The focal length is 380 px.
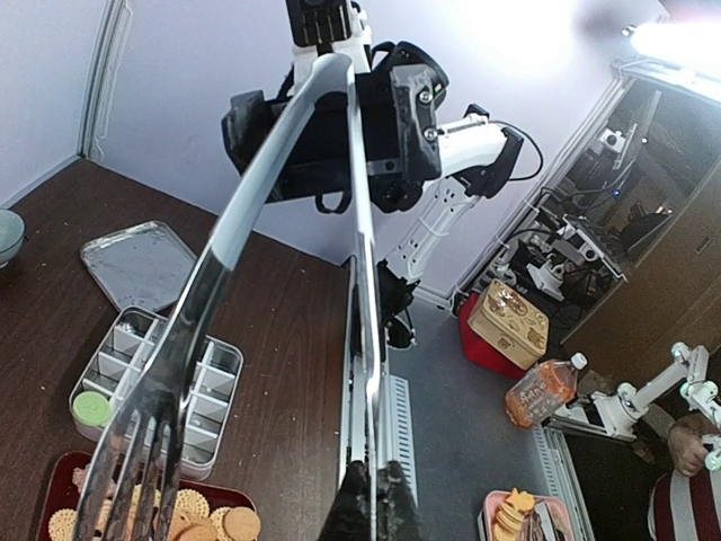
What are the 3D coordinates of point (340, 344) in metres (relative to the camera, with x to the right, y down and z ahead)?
(-0.053, 0.112, 0.681)

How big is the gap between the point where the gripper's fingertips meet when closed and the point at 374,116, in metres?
0.189

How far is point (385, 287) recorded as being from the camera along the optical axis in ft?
2.184

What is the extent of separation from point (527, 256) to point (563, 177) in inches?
28.11

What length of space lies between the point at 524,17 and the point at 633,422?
1060 mm

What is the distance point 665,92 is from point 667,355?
2.335 metres

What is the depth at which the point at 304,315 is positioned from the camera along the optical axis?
69.2cm

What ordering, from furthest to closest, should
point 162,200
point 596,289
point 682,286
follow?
point 596,289 → point 682,286 → point 162,200

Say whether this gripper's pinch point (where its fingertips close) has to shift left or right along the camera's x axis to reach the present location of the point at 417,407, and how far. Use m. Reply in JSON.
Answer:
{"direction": "right", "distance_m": 0.083}

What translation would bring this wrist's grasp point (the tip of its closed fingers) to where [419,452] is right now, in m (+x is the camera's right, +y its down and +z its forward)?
(0.080, 0.225, 0.484)

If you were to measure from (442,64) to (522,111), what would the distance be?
195 millimetres

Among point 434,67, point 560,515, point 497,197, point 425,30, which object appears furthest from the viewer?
point 497,197

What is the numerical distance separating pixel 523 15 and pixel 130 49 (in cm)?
81.9

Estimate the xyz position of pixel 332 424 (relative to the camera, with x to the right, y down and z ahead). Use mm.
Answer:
(-56, 214, 544)

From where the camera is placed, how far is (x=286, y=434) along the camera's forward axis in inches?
19.41

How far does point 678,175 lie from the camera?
2.253 meters

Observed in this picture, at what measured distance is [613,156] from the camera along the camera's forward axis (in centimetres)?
69.4

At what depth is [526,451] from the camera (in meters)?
0.691

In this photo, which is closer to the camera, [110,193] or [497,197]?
[110,193]

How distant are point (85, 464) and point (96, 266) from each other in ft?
1.085

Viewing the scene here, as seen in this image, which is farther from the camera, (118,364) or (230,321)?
(230,321)

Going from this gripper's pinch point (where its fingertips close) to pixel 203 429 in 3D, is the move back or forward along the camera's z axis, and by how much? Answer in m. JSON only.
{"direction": "forward", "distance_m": 0.293}

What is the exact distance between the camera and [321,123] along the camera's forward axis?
8.18 inches

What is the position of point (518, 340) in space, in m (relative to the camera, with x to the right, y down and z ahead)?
(0.321, 0.126, 0.773)

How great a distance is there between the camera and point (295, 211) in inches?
32.09

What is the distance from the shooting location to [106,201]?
0.628 meters
